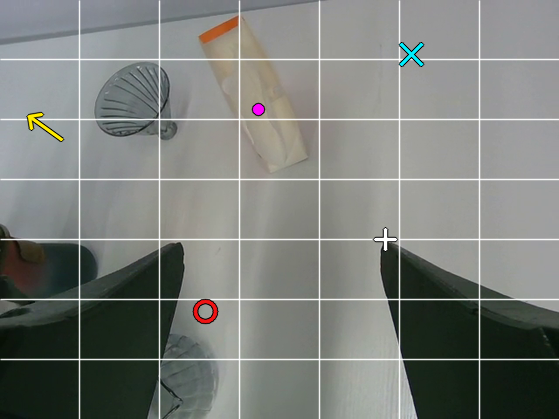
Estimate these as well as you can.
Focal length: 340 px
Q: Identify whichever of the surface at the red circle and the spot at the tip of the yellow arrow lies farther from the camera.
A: Farther: the spot at the tip of the yellow arrow
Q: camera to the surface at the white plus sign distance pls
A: Somewhere near 38.6 centimeters.
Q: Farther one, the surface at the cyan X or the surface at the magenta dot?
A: My answer is the surface at the cyan X.
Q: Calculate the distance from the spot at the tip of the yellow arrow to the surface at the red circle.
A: They're about 49.0 centimeters apart.
